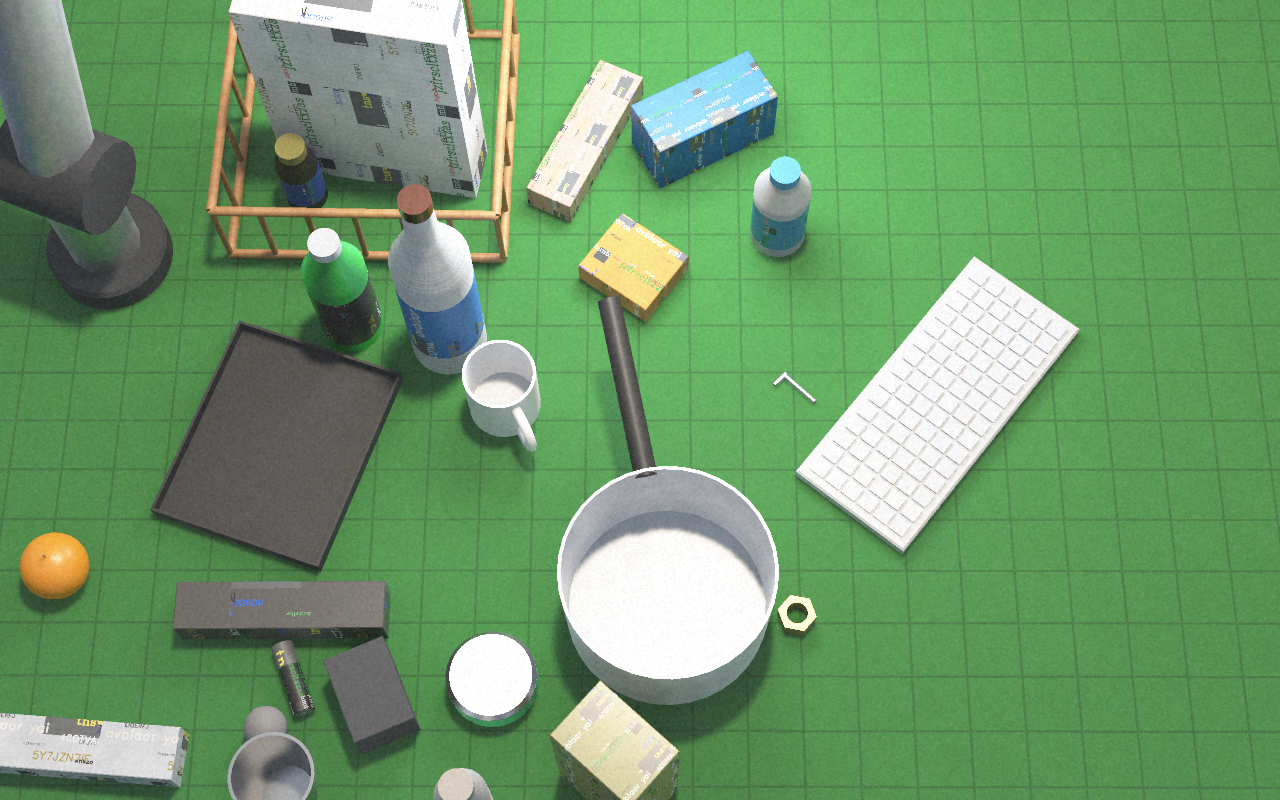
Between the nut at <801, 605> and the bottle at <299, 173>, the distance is 0.66 m.
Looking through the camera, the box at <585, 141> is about 1.94 m away.
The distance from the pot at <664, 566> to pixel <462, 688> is 0.23 m.
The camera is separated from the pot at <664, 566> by 1.80 m.
